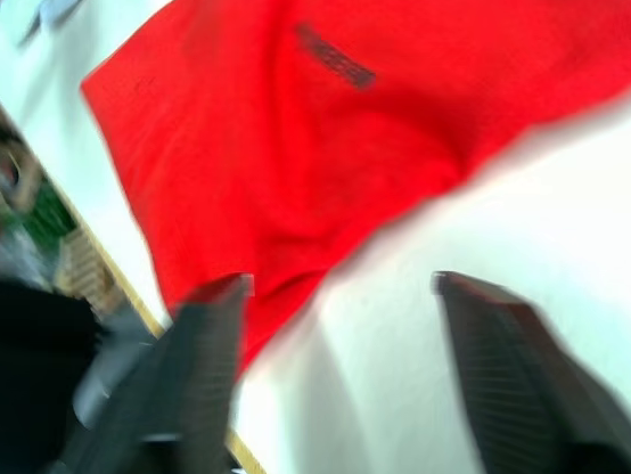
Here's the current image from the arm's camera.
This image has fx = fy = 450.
<question>In this picture, how far from the camera is the spot at 501,63? (Unit: cm) Format: JSON</question>
<answer>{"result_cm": 11.7}</answer>
<question>What's the distance to the spot at 613,86 from the camera position? (Unit: cm) Format: JSON</question>
<answer>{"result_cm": 10.5}</answer>
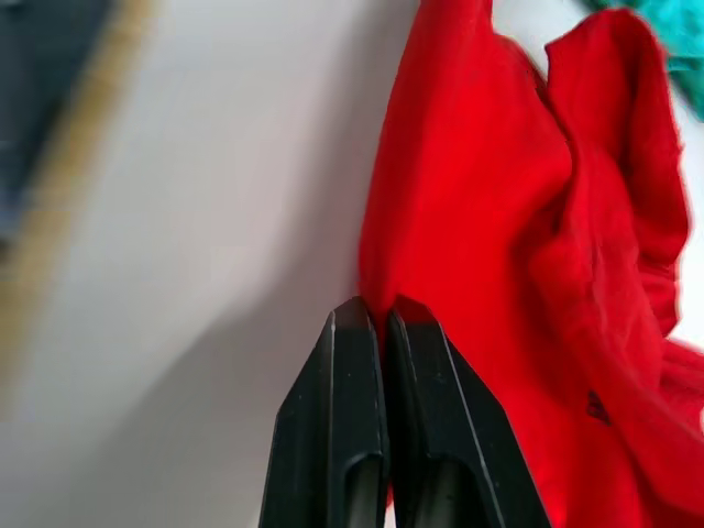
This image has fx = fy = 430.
<question>In this picture, how far from the camera is the spot at 340,195? (Unit: cm) Format: JSON</question>
<answer>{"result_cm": 12.3}</answer>
<question>What's the distance to the spot at 272,245 from the camera position? (Unit: cm) Format: JSON</question>
<answer>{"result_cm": 11.0}</answer>
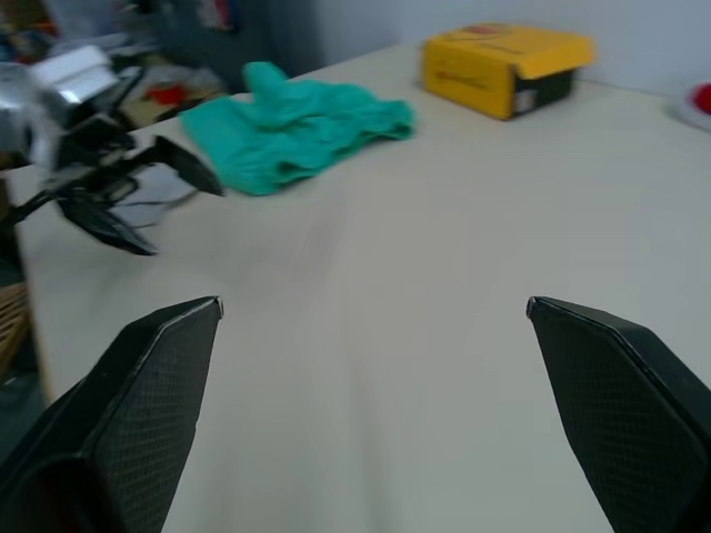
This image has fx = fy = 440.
<question>In this picture, how far from the camera is the spot at 542,82? (Unit: cm) Format: JSON</question>
<answer>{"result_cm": 59.2}</answer>
<question>What's the distance to the spot at 153,354 from the camera position? (Unit: cm) Format: JSON</question>
<answer>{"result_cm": 6.9}</answer>
